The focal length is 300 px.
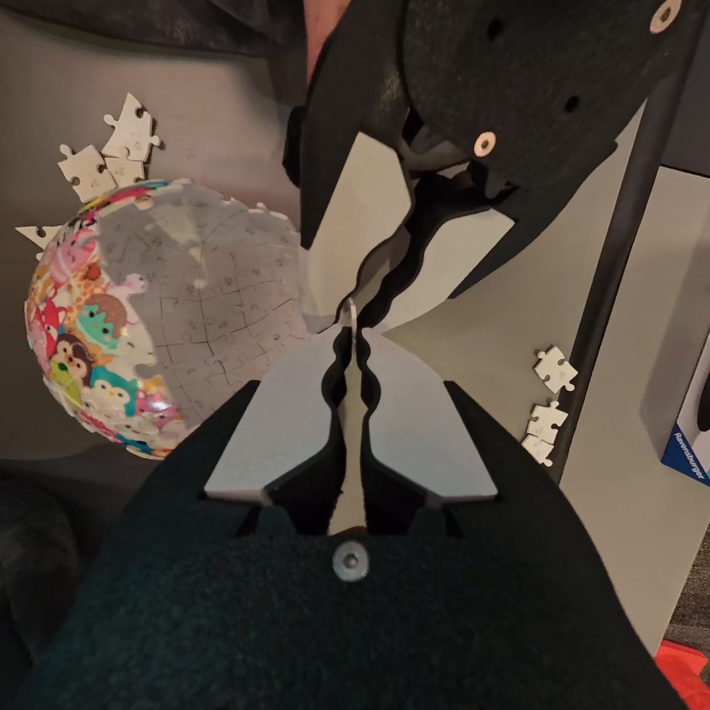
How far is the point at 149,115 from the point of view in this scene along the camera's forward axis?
0.189 meters

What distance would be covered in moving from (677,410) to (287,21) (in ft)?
1.338

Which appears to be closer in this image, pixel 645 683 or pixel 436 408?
pixel 645 683

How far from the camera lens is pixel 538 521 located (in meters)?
0.059

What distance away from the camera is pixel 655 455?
0.260m

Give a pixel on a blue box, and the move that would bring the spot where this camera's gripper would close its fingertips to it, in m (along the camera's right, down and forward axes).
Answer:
(687, 457), offset (0.271, 0.094, 0.099)

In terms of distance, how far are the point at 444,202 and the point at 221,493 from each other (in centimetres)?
11.7

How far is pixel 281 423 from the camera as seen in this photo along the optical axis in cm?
7.9

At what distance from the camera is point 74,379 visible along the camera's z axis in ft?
0.298

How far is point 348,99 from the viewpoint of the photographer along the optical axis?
7.7 cm

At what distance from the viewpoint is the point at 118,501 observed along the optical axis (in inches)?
9.20

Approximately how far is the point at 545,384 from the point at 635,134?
0.623 feet

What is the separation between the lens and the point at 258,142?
19.9 centimetres

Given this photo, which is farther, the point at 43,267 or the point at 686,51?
the point at 686,51

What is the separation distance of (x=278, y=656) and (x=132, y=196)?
0.128 meters

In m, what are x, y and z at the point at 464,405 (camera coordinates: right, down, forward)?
(0.032, 0.015, 0.086)

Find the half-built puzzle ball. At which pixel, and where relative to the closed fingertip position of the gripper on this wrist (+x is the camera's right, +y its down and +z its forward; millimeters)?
(154, 319), offset (-59, 0, -54)

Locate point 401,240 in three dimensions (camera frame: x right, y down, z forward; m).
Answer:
(0.033, -0.083, 0.216)

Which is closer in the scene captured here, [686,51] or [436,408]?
[436,408]
